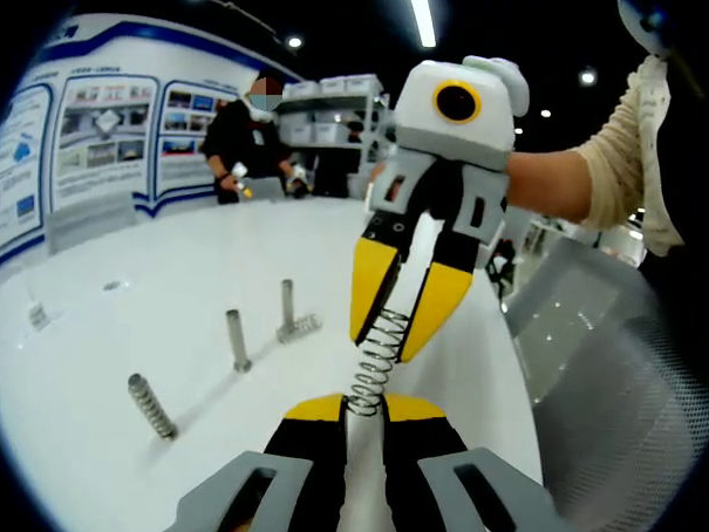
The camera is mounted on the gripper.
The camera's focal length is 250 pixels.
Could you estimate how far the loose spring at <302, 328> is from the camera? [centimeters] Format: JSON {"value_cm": 26.3}
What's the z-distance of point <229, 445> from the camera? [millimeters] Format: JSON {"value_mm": 119}
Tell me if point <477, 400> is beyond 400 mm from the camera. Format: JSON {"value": false}
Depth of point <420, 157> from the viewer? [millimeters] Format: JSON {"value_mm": 149}
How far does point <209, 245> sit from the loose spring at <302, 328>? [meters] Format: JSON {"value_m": 0.387}
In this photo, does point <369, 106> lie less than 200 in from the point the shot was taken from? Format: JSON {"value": true}
